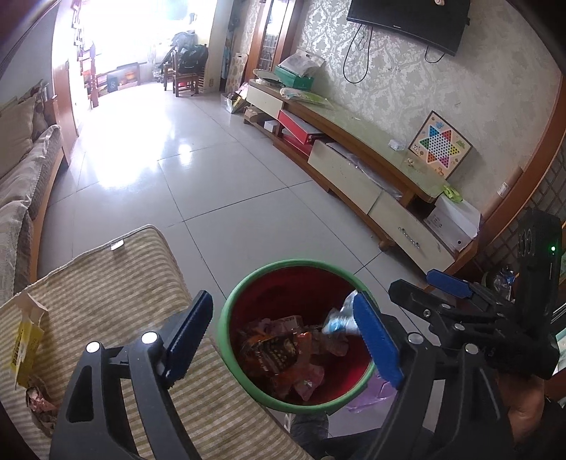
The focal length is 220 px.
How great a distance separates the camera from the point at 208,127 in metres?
1.536

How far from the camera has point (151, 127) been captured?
4.696 feet

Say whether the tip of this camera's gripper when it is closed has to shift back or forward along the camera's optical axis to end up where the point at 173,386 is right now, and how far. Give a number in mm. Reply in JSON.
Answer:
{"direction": "forward", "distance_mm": 51}

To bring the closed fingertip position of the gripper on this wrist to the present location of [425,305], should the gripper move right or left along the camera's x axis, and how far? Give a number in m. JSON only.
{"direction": "right", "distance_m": 0.092}

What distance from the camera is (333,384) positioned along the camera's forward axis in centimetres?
30.1

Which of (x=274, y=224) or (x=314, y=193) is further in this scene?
(x=314, y=193)

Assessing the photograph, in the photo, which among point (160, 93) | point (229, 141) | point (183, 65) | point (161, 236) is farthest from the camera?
point (160, 93)

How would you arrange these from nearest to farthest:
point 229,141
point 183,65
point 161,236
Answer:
point 161,236, point 229,141, point 183,65

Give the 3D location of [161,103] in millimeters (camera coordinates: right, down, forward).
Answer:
(-1402, -1561, 1857)

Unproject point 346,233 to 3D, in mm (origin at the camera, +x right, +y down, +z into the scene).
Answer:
(316, -28, 1061)

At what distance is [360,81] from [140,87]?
3.569m

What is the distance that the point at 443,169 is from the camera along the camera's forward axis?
0.908 meters

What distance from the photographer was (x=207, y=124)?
156.8 centimetres

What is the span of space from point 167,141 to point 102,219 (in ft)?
2.625

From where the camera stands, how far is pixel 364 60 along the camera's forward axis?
0.987 m

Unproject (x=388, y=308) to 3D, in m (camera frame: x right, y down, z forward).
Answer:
(0.451, 0.302, 0.826)

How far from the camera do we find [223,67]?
2.085 m

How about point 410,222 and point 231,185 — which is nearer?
point 410,222

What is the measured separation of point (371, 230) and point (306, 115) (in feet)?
2.443

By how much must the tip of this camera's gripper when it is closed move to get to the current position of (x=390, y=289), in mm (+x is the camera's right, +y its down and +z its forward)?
(80, 3, 15)

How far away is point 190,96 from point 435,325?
115.97 inches

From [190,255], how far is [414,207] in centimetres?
100.2

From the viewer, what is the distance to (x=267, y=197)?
1107 millimetres

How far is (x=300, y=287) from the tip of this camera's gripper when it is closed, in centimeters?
27.6

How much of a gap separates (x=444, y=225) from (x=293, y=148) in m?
1.004

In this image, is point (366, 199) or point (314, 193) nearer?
point (366, 199)

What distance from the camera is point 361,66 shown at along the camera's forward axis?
1.026 metres
